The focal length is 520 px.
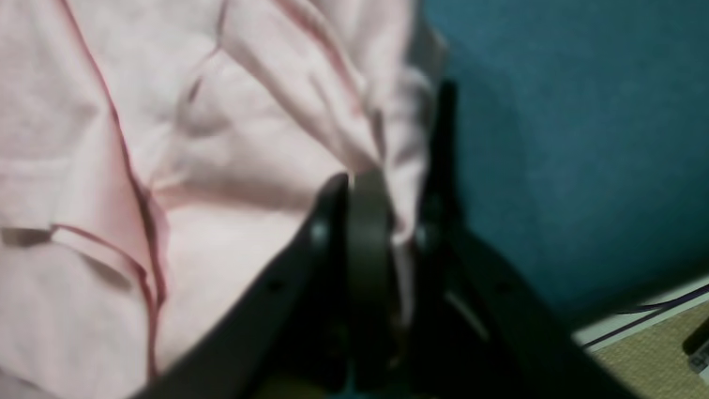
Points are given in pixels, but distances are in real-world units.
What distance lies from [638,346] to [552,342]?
2.719 ft

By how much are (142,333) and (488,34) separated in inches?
5.29

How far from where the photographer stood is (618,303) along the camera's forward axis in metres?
0.101

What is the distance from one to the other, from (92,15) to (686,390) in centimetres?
85.8

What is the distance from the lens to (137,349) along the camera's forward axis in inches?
6.54

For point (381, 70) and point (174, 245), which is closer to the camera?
point (381, 70)

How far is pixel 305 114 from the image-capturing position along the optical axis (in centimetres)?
13.2

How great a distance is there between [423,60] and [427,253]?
0.147ft

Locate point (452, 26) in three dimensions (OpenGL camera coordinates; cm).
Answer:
(2.3, 3.9, -12.0)

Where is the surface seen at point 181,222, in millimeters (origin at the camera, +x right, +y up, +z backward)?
(-53, -7, -163)

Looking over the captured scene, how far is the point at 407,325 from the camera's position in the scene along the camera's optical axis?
0.098 m

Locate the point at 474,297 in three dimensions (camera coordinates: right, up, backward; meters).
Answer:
(0.019, -0.015, -0.079)

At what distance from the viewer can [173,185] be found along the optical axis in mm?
162

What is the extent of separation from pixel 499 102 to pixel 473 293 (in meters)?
0.052

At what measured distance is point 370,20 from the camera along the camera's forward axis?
118 mm

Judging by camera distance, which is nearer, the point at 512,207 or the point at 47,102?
the point at 512,207

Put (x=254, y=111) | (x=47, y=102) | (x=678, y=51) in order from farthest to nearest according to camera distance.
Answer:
(x=47, y=102), (x=254, y=111), (x=678, y=51)

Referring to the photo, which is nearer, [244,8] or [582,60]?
[582,60]

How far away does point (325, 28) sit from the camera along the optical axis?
0.423 ft

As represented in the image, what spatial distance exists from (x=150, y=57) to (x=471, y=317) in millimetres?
136

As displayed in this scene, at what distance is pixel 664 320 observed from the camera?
28.86 inches

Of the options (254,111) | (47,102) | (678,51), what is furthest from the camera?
(47,102)

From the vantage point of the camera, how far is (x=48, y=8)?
195 mm
